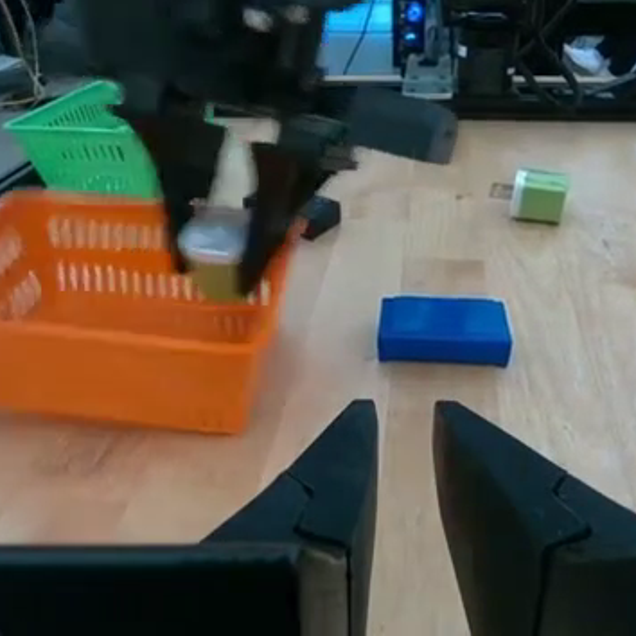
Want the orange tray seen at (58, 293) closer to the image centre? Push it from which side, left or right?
left
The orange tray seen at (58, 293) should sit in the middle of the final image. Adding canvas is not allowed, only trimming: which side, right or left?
right
